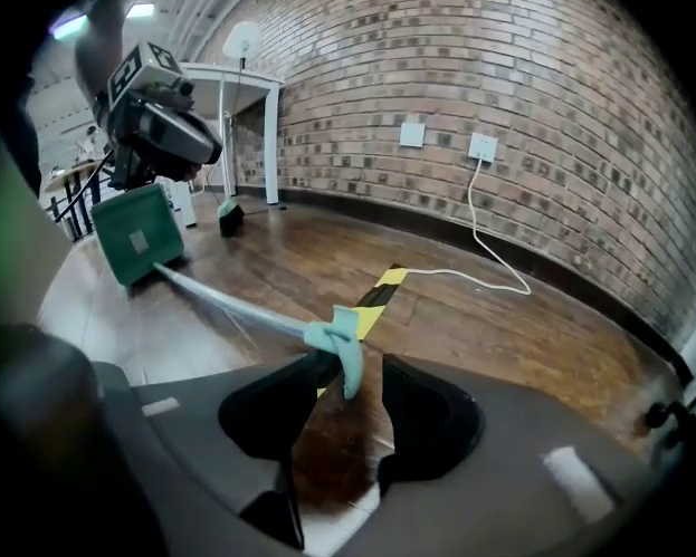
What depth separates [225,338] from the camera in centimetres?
21.3

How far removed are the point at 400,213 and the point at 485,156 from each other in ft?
1.252

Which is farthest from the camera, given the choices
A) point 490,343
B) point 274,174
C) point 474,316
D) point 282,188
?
point 282,188

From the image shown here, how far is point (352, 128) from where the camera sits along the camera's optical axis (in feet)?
1.911

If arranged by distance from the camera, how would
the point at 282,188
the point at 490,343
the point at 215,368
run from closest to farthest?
1. the point at 215,368
2. the point at 490,343
3. the point at 282,188

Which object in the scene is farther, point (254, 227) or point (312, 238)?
point (254, 227)

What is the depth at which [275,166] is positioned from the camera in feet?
2.755

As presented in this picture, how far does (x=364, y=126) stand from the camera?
554mm

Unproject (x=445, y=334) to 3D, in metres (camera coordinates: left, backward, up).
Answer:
(-0.163, -0.254, -0.095)

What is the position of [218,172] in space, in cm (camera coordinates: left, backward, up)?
(141.9, -138.1, 114.8)

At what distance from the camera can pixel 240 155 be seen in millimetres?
1058

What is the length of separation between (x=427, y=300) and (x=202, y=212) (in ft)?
4.217

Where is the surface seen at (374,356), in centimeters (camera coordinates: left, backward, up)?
(-3.7, -22.0, -10.8)

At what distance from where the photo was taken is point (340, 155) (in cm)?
67.5

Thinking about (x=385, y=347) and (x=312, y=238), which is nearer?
(x=385, y=347)

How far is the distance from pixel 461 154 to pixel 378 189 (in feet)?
1.158

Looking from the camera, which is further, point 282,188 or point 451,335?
point 282,188

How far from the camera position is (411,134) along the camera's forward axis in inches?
19.02

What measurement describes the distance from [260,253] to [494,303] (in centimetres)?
61.4

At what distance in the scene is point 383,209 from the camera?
2.243 feet

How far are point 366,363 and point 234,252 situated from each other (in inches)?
18.08

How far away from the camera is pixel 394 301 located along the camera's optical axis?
31.5 cm

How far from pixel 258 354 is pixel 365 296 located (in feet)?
0.686
